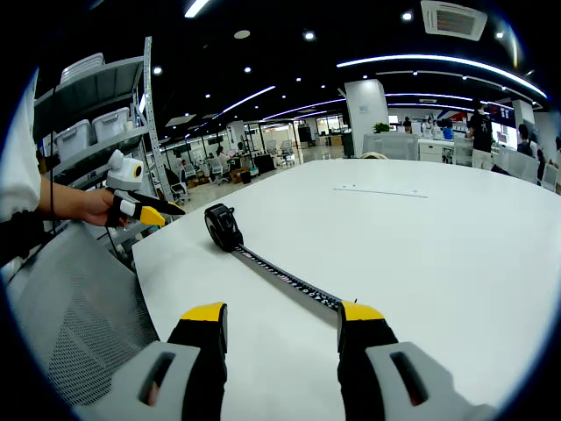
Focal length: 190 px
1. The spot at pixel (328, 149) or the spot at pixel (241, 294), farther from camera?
The spot at pixel (328, 149) sits farther back.
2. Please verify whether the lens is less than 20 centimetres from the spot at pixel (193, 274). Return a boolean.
False
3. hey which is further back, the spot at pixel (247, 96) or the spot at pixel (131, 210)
I think the spot at pixel (247, 96).
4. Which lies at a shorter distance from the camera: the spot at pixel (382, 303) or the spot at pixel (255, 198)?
The spot at pixel (382, 303) is closer.
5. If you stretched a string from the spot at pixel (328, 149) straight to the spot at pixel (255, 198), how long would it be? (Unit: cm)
Estimated: 512.0 centimetres.
